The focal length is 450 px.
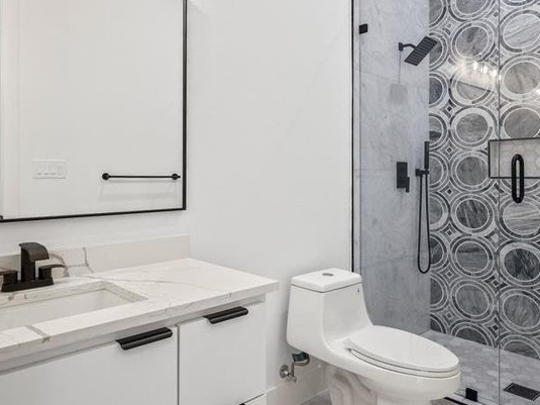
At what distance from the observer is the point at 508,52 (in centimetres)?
282

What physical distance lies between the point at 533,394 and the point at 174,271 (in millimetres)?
2049

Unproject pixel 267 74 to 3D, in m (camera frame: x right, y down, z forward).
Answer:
(-0.01, -0.60, 2.11)

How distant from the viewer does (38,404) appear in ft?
2.94

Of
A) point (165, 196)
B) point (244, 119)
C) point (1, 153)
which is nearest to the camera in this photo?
point (1, 153)

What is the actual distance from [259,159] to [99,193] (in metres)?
0.82

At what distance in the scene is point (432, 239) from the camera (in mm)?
3101

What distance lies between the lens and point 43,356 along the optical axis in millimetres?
919

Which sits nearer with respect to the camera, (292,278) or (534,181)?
(292,278)

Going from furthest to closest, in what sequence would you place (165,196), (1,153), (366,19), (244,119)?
(366,19) → (244,119) → (165,196) → (1,153)

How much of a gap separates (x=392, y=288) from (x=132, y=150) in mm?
1917

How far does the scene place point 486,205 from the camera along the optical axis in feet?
9.85

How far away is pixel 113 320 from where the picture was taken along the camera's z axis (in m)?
1.00

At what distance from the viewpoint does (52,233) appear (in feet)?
4.52

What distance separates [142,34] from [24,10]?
0.41 metres

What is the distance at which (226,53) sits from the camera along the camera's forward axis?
6.25 ft

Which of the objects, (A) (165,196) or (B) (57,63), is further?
(A) (165,196)

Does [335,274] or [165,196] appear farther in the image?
[335,274]

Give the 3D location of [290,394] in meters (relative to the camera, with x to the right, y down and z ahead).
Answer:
(0.09, 0.95, 2.34)

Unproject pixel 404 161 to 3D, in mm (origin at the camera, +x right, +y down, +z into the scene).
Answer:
(804, -256, 2852)

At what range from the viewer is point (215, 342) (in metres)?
1.25

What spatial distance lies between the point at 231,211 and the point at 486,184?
1822mm

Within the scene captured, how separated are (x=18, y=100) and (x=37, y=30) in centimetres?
23
